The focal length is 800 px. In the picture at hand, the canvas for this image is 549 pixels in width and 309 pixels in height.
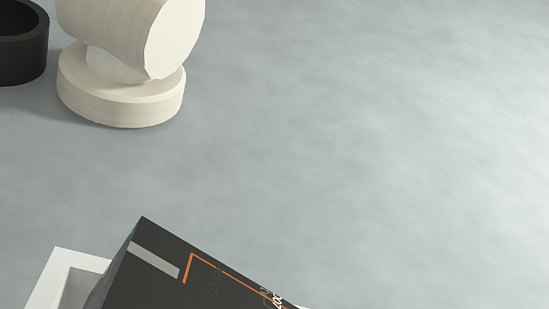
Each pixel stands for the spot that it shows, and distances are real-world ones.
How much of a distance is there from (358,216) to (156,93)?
213mm

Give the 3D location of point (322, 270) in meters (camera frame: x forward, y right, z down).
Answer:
(0.640, 0.039, 0.093)

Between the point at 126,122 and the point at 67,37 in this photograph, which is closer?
the point at 126,122

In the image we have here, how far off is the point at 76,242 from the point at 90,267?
18.8 cm

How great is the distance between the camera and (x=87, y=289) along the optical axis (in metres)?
0.426

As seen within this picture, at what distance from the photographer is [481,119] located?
903mm

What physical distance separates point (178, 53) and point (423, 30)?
1.456 ft

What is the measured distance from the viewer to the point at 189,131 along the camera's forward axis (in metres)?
0.752

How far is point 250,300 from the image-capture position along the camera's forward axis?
14.60 inches

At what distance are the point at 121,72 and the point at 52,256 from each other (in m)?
0.326

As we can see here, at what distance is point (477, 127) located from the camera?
0.886 metres

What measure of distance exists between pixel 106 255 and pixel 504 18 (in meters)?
0.783

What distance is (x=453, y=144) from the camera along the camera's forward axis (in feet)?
2.774

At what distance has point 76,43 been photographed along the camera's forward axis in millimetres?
763

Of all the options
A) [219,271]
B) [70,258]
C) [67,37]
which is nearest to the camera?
[219,271]

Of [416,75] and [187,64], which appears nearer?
[187,64]

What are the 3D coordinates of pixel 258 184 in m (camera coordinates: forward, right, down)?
(0.711, -0.014, 0.027)

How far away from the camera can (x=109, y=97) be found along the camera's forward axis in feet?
2.321

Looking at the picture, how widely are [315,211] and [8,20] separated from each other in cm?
36.1

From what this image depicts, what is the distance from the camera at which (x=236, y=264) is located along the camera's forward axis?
0.622m

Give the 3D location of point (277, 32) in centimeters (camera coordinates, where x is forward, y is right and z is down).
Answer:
(95.9, 0.4, -14.6)

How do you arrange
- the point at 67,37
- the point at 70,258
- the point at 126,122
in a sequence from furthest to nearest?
the point at 67,37
the point at 126,122
the point at 70,258
